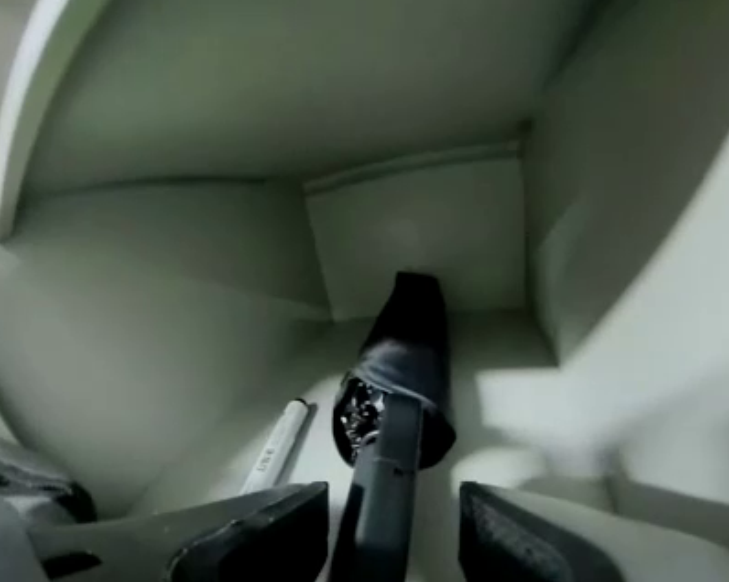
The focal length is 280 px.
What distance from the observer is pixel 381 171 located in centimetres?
36.3

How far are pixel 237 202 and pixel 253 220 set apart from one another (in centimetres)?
2.8

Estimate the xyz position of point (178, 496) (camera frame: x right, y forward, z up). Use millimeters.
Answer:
(-137, 143, -138)

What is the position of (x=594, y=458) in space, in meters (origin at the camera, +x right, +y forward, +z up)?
(0.126, 0.103, -0.086)

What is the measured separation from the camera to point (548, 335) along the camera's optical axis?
221mm

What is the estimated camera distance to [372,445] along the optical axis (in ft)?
0.33

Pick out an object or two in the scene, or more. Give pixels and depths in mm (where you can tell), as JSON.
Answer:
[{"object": "black folded umbrella", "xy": [394, 379]}, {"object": "white pen", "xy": [272, 441], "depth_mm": 161}]

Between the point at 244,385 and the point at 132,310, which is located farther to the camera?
the point at 244,385

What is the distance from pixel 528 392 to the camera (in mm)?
171

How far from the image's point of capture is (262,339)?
30.3 centimetres

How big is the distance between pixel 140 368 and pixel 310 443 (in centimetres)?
14.7

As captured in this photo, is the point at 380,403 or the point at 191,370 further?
the point at 191,370

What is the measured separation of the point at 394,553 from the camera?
0.219ft

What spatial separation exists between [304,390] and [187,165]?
222mm

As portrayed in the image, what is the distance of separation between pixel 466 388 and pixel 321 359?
16.8cm

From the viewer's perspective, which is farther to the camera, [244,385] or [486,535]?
[244,385]

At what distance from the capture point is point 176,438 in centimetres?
19.1

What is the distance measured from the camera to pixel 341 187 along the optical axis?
0.39 meters
